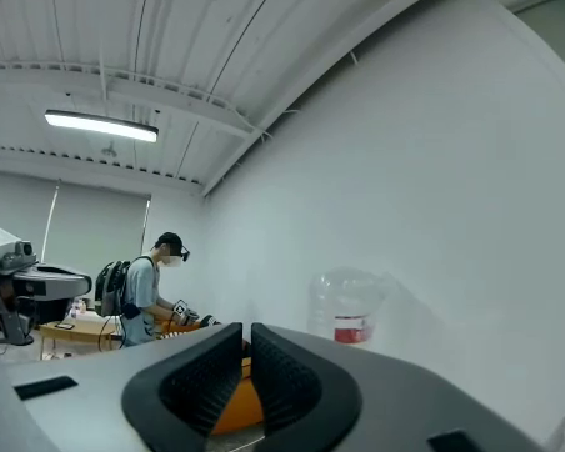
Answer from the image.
[request] For this image, determine the depth of the point at (289, 206). Give it in m. Number only.
[reply] 1.38
[request] Compute the depth of the point at (330, 93) in camera coordinates. Give it in m. Number only.
[reply] 1.19
[request] What distance separates the point at (330, 93) from the point at (391, 340) in m? Number only.
[reply] 1.47
[request] Is the point at (391, 340) at a shallower depth than the point at (118, 242)? (Y/N)
[reply] Y.
[request] Is the point at (408, 137) nearer to the point the photo was taken from than the point at (293, 127)? (Y/N)
[reply] Y.
[request] How much distance separates the camera from the point at (195, 94) in m? Number only.
[reply] 1.38
[request] For the log: distance between the point at (293, 127) and the point at (195, 94) in m? Number only.
[reply] 0.92
[request] I want to know how far the point at (289, 206) is from the point at (408, 137). Give it in m. Number only.
[reply] 0.85
